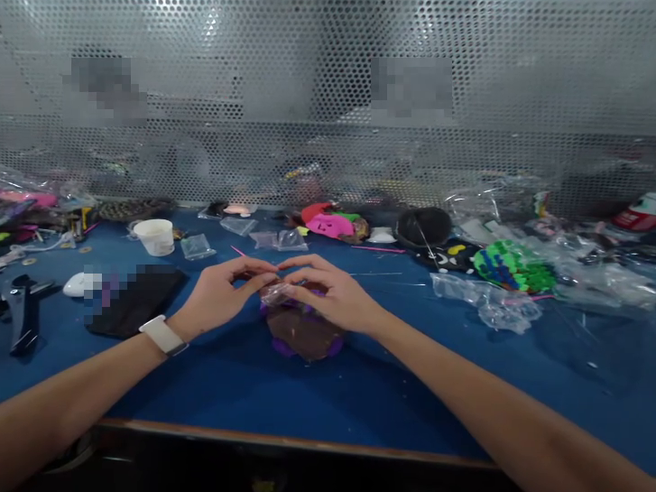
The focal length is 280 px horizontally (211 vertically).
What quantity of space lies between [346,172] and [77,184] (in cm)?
79.1

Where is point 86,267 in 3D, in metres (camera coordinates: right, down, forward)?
(-0.411, 0.050, 0.402)

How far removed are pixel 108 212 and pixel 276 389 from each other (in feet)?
1.960

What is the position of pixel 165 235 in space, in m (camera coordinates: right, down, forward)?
(-0.301, -0.025, 0.472)

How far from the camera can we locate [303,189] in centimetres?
82.6

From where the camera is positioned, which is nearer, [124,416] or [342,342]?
[124,416]

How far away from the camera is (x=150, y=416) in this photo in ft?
0.865

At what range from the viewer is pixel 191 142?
0.999m

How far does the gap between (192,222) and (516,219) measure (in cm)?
77.0

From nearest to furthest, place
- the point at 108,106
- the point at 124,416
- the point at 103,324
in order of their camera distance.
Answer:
1. the point at 124,416
2. the point at 103,324
3. the point at 108,106

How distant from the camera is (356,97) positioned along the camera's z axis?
1258 mm

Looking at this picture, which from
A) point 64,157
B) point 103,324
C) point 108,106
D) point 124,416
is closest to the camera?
point 124,416

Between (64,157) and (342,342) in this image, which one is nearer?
(342,342)

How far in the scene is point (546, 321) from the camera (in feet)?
1.682

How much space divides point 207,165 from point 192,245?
542 mm

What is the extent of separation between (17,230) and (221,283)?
0.562 meters

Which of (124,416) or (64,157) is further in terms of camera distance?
(64,157)

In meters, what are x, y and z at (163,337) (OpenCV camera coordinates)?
(-0.178, 0.133, 0.275)

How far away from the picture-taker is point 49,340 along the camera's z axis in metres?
0.304

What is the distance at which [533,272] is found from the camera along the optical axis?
1.961 ft

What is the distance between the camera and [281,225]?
0.624 metres

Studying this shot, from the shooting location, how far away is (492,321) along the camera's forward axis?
0.484m

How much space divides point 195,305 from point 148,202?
47.6cm
